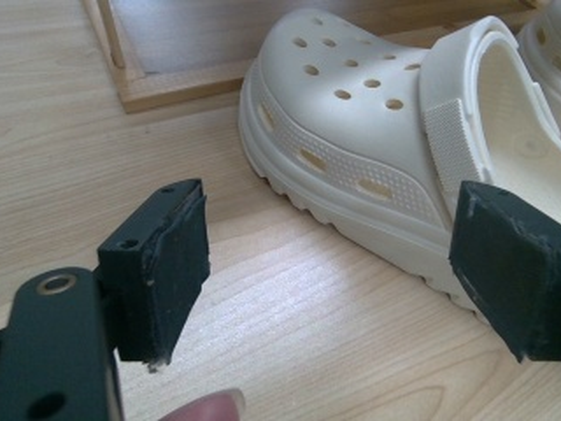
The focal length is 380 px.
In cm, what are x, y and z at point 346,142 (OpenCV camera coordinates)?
(3.2, -3.3, 18.5)

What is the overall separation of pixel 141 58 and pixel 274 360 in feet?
0.755

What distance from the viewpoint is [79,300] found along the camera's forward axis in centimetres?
6.8

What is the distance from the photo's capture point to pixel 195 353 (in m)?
0.174

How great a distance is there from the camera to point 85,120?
247 mm

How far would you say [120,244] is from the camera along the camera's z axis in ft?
0.248

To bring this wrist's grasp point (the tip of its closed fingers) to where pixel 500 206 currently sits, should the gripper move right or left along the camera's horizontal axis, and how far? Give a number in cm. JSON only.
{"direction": "right", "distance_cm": 3.9}

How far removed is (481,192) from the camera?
93mm

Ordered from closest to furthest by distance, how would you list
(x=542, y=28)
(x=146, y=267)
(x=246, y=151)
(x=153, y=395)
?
(x=146, y=267) → (x=153, y=395) → (x=246, y=151) → (x=542, y=28)

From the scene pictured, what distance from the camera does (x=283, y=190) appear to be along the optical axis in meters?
0.218

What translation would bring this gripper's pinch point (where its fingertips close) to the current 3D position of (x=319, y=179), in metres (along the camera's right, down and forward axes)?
(0.009, -0.012, 0.092)

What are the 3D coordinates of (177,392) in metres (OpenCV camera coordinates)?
(-0.043, 0.077, 0.165)

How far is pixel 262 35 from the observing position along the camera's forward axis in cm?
31.6

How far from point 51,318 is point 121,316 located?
1.5 centimetres

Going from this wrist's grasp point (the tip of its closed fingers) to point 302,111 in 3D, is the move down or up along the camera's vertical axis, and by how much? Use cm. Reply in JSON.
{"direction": "up", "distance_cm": 4.6}

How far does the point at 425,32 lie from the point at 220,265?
0.292m

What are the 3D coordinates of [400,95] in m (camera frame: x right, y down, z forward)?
(0.059, -0.056, 0.182)

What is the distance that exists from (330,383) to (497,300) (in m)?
0.108

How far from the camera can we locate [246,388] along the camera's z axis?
0.168m

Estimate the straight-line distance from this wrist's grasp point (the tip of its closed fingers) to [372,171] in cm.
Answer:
8.4

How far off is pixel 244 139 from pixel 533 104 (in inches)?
6.32

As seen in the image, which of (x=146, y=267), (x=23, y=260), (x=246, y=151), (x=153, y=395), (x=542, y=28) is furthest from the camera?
(x=542, y=28)

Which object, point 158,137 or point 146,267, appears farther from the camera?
point 158,137

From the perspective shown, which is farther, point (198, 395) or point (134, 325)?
point (198, 395)

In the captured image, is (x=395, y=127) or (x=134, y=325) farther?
(x=395, y=127)

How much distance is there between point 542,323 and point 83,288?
0.088m

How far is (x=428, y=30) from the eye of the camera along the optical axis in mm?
344
